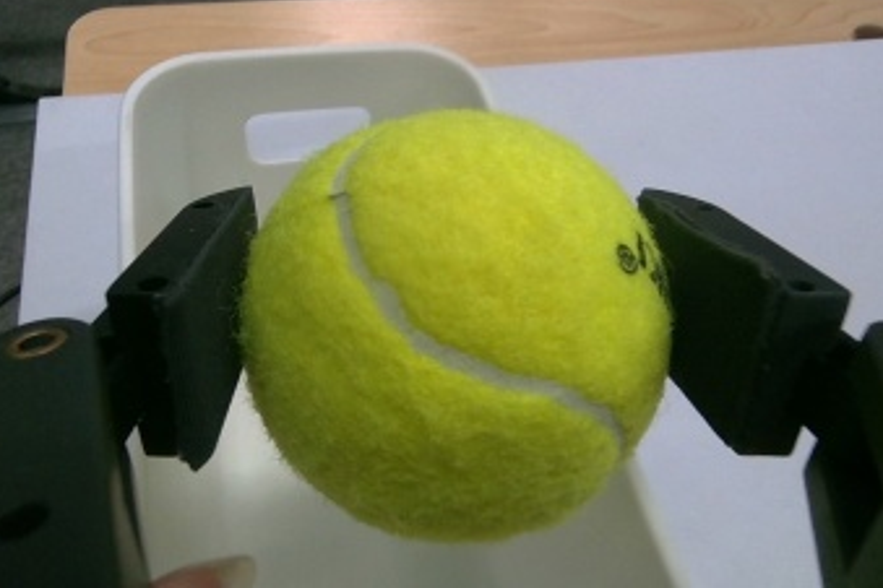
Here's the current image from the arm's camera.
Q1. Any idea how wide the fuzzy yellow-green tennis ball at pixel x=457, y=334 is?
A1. Something like 0.05 m.

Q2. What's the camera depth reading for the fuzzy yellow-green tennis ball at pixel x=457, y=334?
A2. 0.06 m or so.

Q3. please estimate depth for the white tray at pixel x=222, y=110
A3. That's 0.17 m.

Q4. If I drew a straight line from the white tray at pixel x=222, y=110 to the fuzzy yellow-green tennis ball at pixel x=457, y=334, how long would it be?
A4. It's about 0.14 m.

